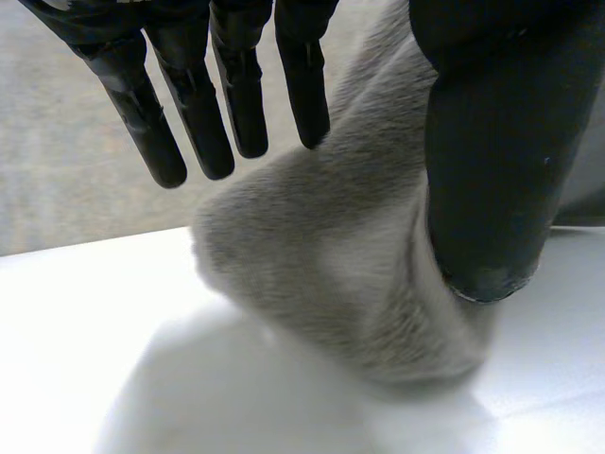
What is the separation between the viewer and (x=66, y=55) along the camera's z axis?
1.792ft

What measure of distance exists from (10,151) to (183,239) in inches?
11.78

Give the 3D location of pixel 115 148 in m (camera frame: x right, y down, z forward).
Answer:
(-0.295, -0.128, 0.579)

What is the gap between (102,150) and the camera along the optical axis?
1.891ft

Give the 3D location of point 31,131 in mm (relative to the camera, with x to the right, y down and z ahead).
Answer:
(-412, -149, 557)

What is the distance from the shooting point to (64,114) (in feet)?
1.836

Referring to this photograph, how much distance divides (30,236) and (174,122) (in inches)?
11.45

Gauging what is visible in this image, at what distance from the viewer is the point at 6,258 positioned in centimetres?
54.4

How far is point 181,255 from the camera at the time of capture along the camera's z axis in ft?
1.595

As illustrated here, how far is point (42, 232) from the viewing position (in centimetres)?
58.3

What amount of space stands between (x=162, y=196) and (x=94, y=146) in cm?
12.6

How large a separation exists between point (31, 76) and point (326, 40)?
45.1 cm

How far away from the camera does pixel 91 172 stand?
58.0cm

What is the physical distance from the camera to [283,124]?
0.613m
